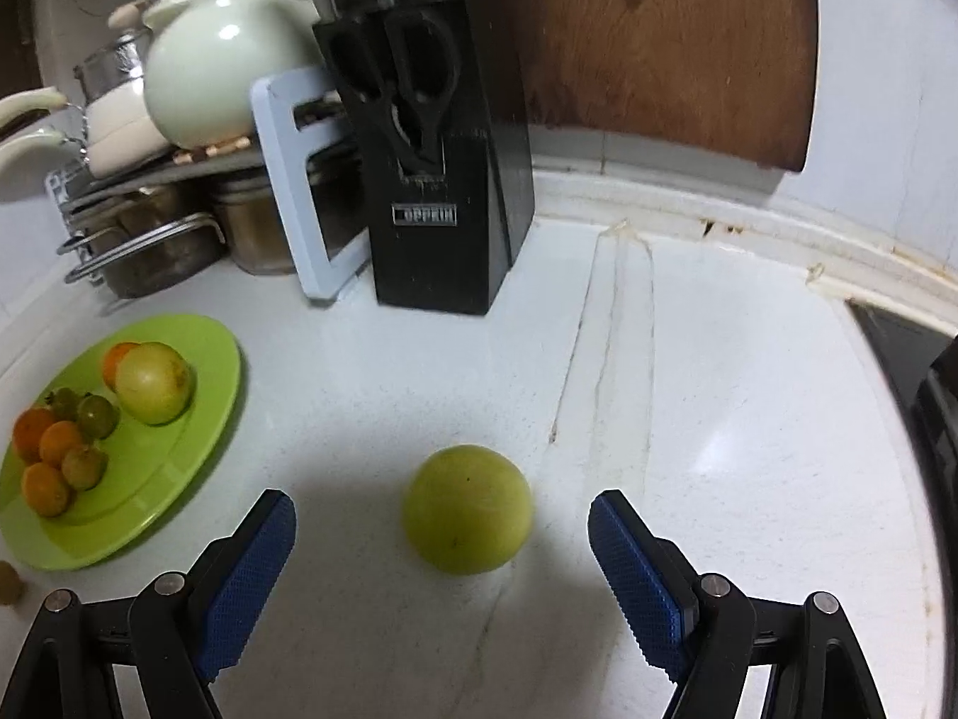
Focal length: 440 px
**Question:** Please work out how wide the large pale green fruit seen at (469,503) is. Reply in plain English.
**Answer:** About 45 mm.

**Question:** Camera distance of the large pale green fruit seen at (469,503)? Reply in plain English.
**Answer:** The camera is 141 mm from the large pale green fruit seen at (469,503).

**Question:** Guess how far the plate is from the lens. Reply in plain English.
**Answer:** Roughly 207 mm.

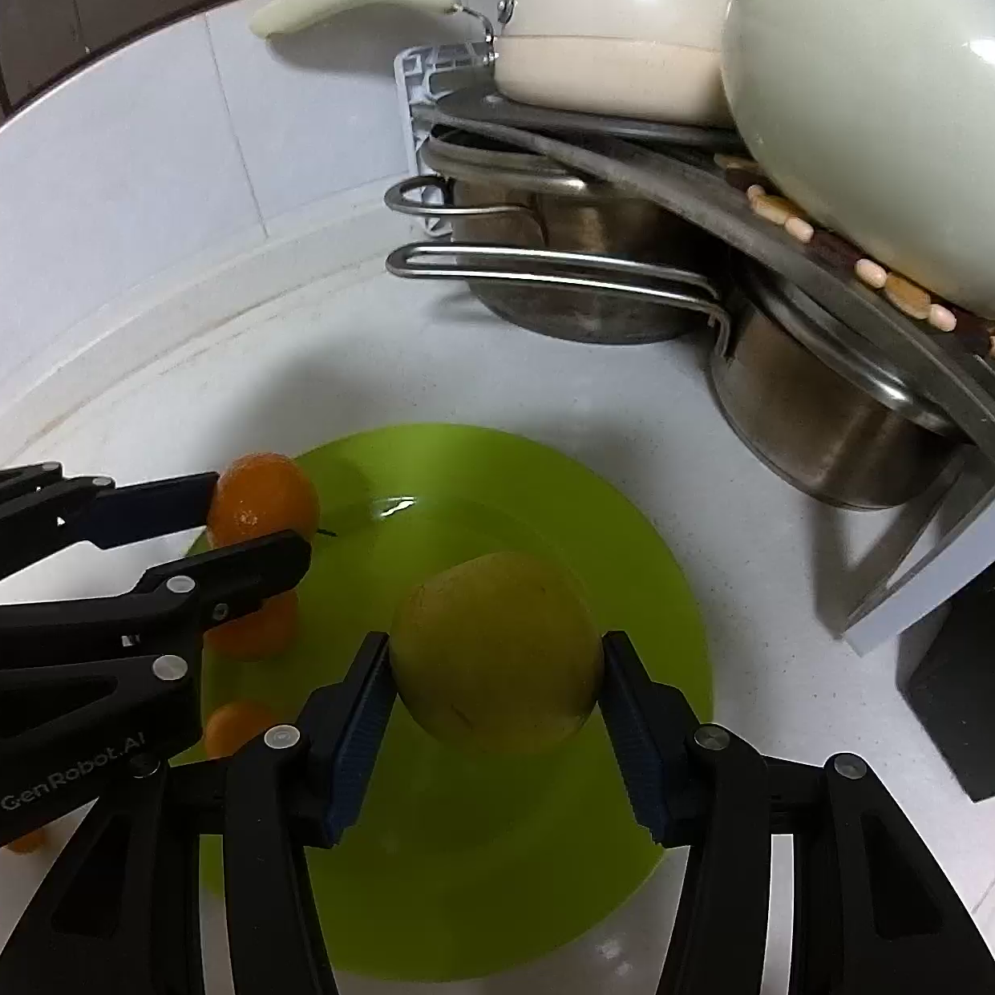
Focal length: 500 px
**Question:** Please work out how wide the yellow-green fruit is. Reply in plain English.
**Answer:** About 43 mm.

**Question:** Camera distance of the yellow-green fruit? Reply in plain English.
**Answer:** The camera is 92 mm from the yellow-green fruit.

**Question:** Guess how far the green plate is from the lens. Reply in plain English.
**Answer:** Roughly 131 mm.

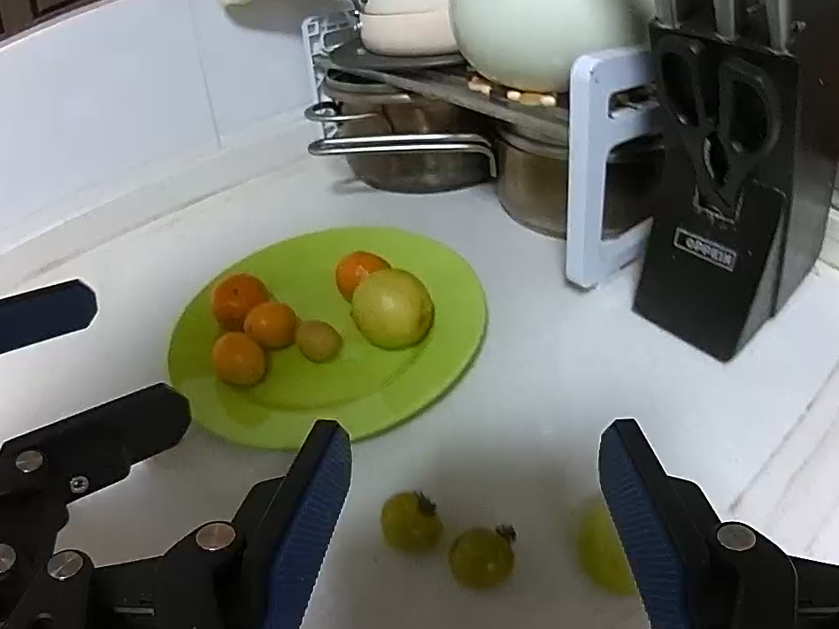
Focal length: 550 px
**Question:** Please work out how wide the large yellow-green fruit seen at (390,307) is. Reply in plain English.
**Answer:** About 50 mm.

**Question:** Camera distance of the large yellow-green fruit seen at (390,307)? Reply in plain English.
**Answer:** The camera is 322 mm from the large yellow-green fruit seen at (390,307).

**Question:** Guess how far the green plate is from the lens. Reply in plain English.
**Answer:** Roughly 317 mm.

